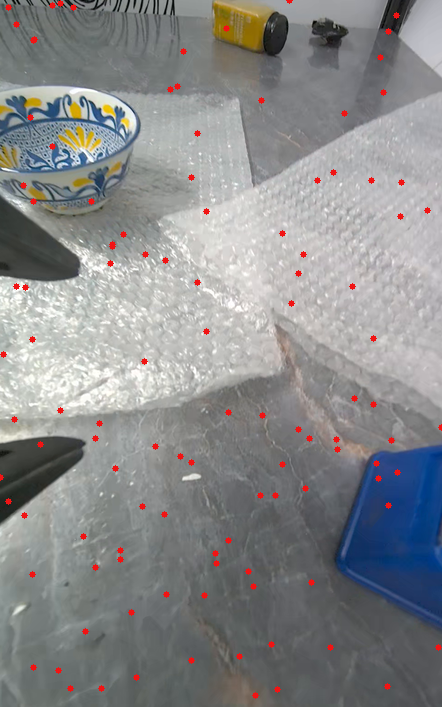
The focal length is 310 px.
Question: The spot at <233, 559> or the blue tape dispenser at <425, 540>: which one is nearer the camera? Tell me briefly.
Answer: the blue tape dispenser at <425, 540>

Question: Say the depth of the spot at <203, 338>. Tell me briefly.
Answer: About 20.3 cm.

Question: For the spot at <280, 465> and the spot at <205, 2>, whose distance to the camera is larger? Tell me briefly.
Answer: the spot at <205, 2>

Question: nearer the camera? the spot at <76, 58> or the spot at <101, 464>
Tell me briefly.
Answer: Looks like the spot at <101, 464>.

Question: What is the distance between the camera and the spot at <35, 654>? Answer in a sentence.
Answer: The camera is 12.6 cm from the spot at <35, 654>.

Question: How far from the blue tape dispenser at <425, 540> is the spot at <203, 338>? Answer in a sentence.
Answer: My estimate is 14.8 cm.

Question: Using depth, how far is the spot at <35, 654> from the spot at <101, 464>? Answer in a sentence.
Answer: My estimate is 7.4 cm.

